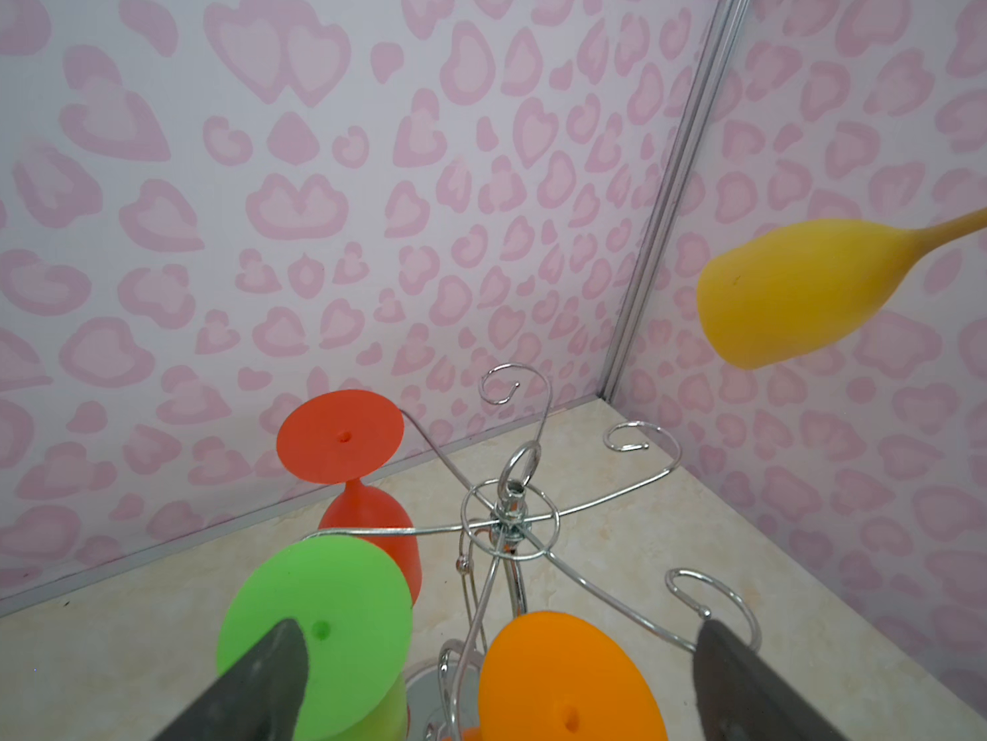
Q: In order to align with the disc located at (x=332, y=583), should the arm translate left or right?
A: left
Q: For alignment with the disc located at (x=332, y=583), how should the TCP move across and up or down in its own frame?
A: 2.8 inches to the left; 2.8 inches down
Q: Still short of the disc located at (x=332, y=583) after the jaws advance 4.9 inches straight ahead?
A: no
